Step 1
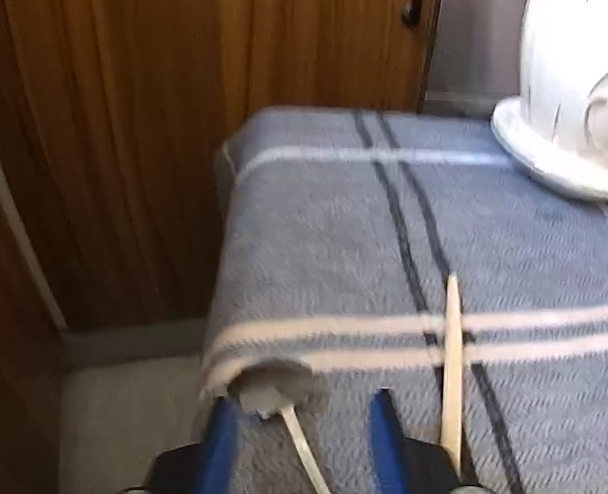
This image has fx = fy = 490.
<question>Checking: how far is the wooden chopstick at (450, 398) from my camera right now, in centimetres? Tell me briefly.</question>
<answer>Estimated at 14.7cm.</answer>
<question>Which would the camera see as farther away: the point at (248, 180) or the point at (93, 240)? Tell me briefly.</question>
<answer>The point at (93, 240), I'd say.</answer>
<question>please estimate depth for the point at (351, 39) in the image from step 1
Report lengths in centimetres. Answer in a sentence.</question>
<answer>The camera is 45.0cm from the point at (351, 39) in the image from step 1.</answer>
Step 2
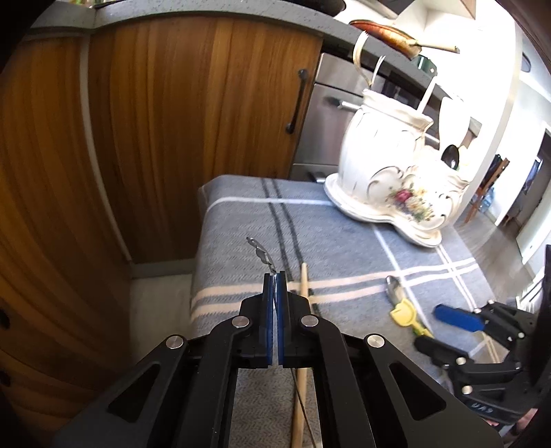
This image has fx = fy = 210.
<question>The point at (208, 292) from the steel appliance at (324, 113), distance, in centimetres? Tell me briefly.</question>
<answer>45.4cm</answer>
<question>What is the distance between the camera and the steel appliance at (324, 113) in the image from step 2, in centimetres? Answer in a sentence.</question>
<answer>It's about 43.5cm away.</answer>
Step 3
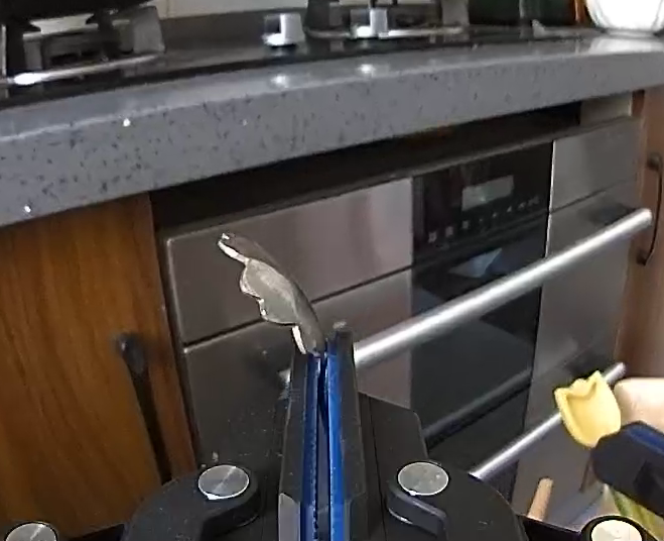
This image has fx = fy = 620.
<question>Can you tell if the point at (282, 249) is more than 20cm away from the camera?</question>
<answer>yes</answer>
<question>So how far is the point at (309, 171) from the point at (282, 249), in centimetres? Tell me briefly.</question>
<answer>Straight line: 7.0cm.</answer>
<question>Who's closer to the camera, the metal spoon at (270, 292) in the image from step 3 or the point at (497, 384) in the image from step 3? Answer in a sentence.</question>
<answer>That's the metal spoon at (270, 292) in the image from step 3.</answer>
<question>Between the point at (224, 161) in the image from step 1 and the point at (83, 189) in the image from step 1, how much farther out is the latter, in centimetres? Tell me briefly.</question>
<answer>9.7cm.</answer>
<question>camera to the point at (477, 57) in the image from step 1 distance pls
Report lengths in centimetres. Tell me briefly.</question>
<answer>48.8cm.</answer>
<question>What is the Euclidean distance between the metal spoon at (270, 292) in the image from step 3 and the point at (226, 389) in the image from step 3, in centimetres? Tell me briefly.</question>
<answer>Somewhere around 32.3cm.</answer>
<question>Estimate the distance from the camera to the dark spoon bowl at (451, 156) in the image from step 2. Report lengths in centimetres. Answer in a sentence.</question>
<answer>Its depth is about 18.5cm.</answer>
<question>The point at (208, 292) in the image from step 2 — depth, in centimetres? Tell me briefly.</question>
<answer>Looks like 15.4cm.</answer>
